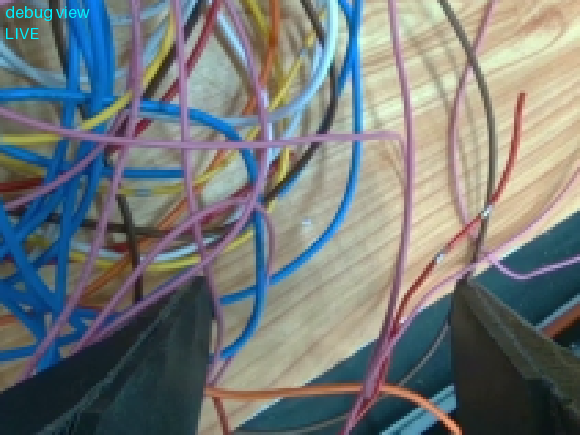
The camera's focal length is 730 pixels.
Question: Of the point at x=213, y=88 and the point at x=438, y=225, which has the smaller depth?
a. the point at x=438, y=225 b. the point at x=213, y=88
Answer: b. the point at x=213, y=88

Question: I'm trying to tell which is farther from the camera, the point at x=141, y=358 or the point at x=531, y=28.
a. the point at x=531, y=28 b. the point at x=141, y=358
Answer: a. the point at x=531, y=28

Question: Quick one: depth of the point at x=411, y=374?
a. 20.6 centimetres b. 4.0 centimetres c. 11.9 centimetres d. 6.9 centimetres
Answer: a. 20.6 centimetres

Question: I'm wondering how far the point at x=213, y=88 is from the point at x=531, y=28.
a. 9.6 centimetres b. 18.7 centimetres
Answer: a. 9.6 centimetres

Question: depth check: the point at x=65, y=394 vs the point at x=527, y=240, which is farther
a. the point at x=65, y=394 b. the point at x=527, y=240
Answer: b. the point at x=527, y=240

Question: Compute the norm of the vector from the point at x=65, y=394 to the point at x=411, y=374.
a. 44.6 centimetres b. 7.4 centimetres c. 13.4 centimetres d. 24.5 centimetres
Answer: c. 13.4 centimetres

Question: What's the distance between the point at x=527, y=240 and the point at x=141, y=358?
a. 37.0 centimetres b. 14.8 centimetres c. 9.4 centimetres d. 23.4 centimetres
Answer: b. 14.8 centimetres

